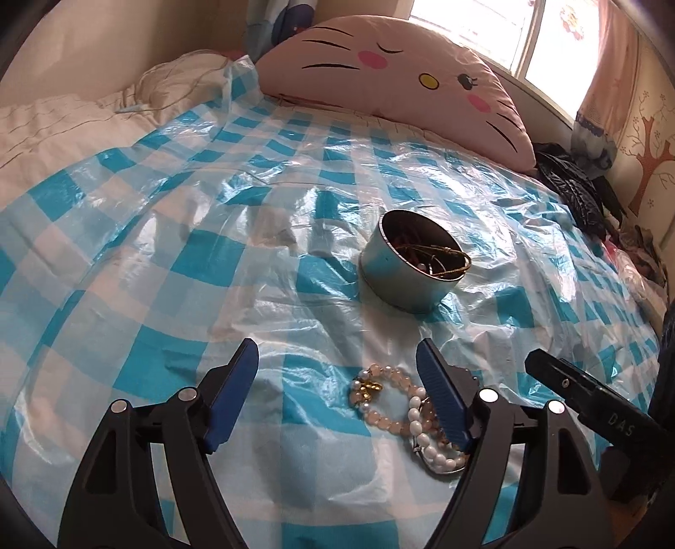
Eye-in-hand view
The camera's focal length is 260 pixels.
Operator: what depth is the pink cat-face pillow at (401,71) at
Reply in plain English.
Robot: Maybe 62.6 centimetres.
Operator: Depth to the round metal tin at (401,278), please. Reply in plain English.
Robot: Roughly 21.5 centimetres.
Operator: Tell me how wide the round metal tin at (401,278) is. Reply in plain English.
Robot: I'd say 8.7 centimetres.
Operator: Say how far the round metal tin at (401,278) is from the blue-and-white checked plastic sheet at (168,262). Reply in plain English.
Robot: Around 20.1 centimetres, point to point.
